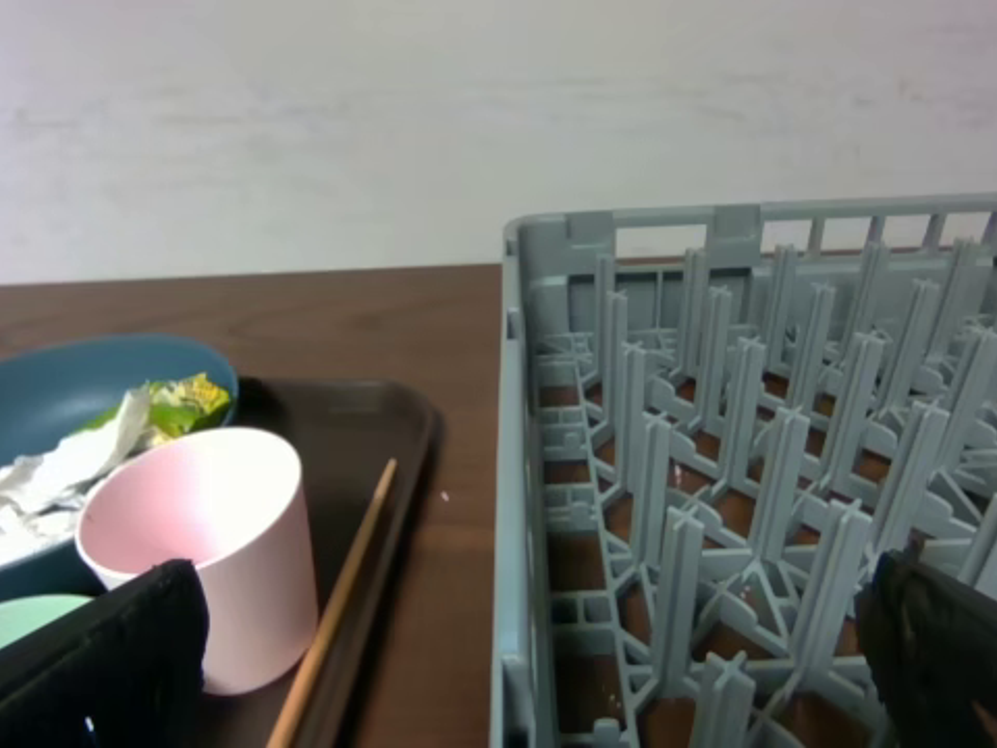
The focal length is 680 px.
Operator: To drag the pinkish-white cup at (202, 501) toward the middle of the image, which side of it do you hold, left or right?
Robot: right
Operator: To get the pinkish-white cup at (202, 501) out of the picture by the longest sideways route, do I slide it left or right?
Robot: right
